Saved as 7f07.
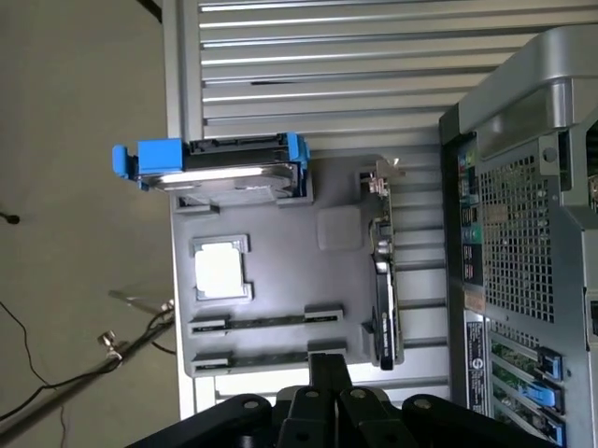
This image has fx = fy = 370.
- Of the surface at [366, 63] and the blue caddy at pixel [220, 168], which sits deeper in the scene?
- Of the surface at [366, 63] and the blue caddy at pixel [220, 168], the more remote from the camera is the surface at [366, 63].
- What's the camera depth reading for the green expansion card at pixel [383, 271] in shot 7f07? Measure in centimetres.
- Judging by eye, the green expansion card at pixel [383, 271] in shot 7f07 is 28.9 centimetres from the camera.
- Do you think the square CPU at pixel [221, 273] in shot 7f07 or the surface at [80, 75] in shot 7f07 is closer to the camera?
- When the square CPU at pixel [221, 273] in shot 7f07 and the surface at [80, 75] in shot 7f07 are compared by distance to the camera, the closer is the square CPU at pixel [221, 273] in shot 7f07.
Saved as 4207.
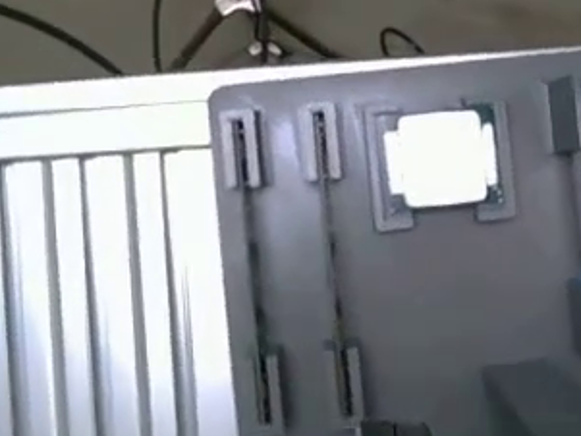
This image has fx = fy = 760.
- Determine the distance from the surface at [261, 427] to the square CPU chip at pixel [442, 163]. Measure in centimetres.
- A string stretched from the surface at [261, 427] to the square CPU chip at pixel [442, 163] would measure 14.4 centimetres.
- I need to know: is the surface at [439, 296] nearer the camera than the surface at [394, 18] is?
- Yes.
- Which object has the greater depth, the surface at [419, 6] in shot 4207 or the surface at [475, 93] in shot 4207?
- Depth comparison of the surface at [419, 6] in shot 4207 and the surface at [475, 93] in shot 4207: the farther is the surface at [419, 6] in shot 4207.
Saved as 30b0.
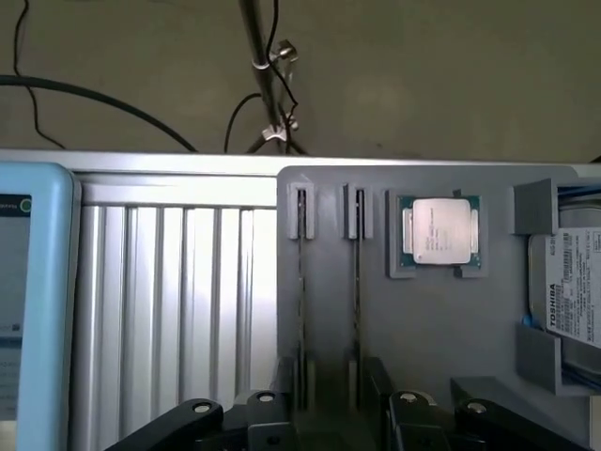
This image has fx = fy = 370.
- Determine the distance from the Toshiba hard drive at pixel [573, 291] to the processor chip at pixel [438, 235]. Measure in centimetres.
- Straight-line distance, the Toshiba hard drive at pixel [573, 291] to the processor chip at pixel [438, 235]: 7.8 centimetres.
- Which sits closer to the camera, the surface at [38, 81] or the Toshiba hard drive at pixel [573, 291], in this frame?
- In this photo, of the surface at [38, 81] and the Toshiba hard drive at pixel [573, 291], the one closer to the camera is the Toshiba hard drive at pixel [573, 291].
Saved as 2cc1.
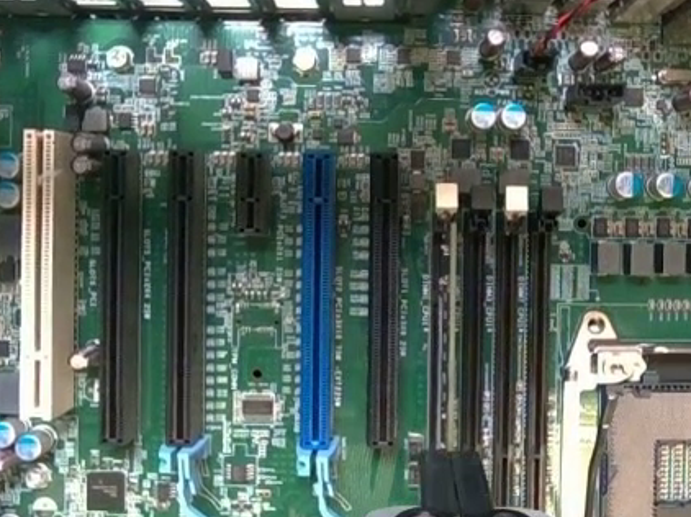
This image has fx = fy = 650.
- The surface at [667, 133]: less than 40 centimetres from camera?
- Yes.
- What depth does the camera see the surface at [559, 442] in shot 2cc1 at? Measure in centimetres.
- Relative to the camera, the surface at [559, 442] in shot 2cc1 sits at a depth of 20.4 centimetres.
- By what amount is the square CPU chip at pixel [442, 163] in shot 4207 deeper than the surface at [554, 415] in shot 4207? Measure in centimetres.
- Relative to the camera, the square CPU chip at pixel [442, 163] in shot 4207 is deeper than the surface at [554, 415] in shot 4207 by 7.2 centimetres.
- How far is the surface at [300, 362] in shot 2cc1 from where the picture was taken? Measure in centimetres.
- Seen from the camera, the surface at [300, 362] in shot 2cc1 lies at a depth of 20.2 centimetres.
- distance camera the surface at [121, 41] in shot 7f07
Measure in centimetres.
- The depth of the surface at [121, 41] in shot 7f07 is 124.4 centimetres.
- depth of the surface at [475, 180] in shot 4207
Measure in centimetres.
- The distance between the lens and the surface at [475, 180] in shot 4207 is 34.0 centimetres.
